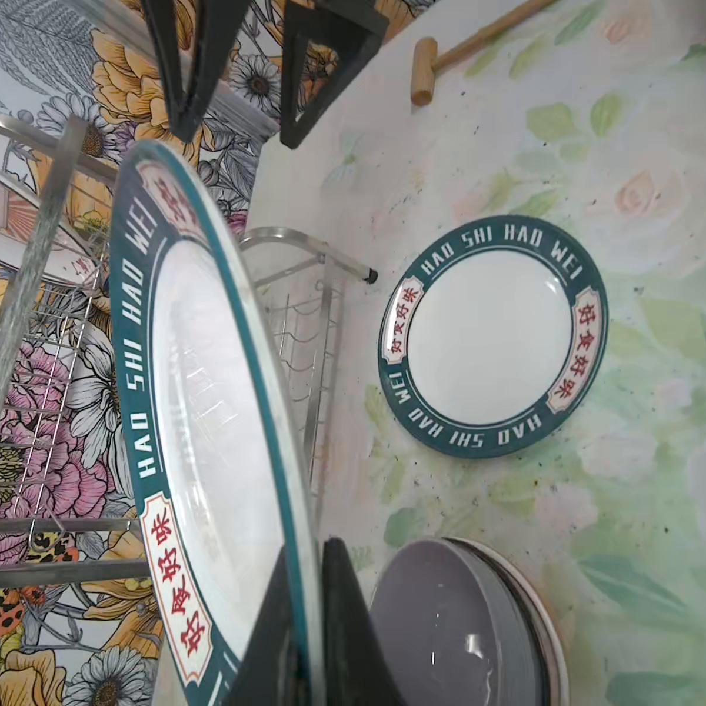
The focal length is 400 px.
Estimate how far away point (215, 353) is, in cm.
16.5
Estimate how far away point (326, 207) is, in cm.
60.7
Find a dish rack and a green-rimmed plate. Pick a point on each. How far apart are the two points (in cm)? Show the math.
Dish rack: pixel (47, 312), depth: about 61.3 cm
Green-rimmed plate: pixel (498, 317), depth: about 35.4 cm
Difference in the image plane: about 57.7 cm
Depth difference = 61.3 - 35.4 = 25.9 cm
Distance = sqrt(difference in the image plane^2 + depth difference^2) = sqrt(57.7^2 + 25.9^2) = 63.2 cm
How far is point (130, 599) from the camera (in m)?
0.661
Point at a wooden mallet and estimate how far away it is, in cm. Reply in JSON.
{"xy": [431, 65], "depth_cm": 47.9}
